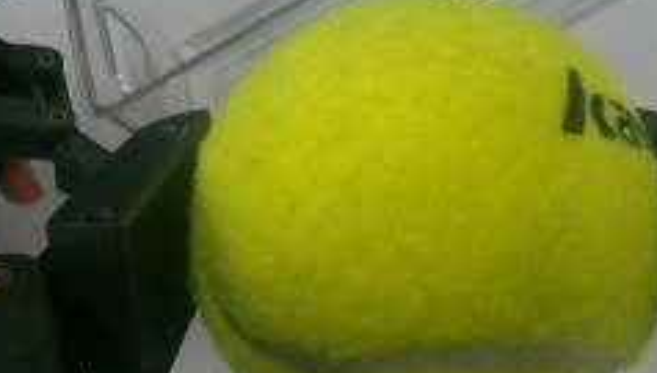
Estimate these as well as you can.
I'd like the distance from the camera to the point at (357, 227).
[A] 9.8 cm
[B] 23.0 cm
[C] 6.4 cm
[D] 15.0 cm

C

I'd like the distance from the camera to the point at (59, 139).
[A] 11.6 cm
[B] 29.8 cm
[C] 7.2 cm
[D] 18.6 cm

D

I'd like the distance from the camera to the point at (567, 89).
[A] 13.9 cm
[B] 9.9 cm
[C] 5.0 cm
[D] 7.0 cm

D

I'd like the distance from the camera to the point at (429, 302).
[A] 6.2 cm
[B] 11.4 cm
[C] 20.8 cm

A

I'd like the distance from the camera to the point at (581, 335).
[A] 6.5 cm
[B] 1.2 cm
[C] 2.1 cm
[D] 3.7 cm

A

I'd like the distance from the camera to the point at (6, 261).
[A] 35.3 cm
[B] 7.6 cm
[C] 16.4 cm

B

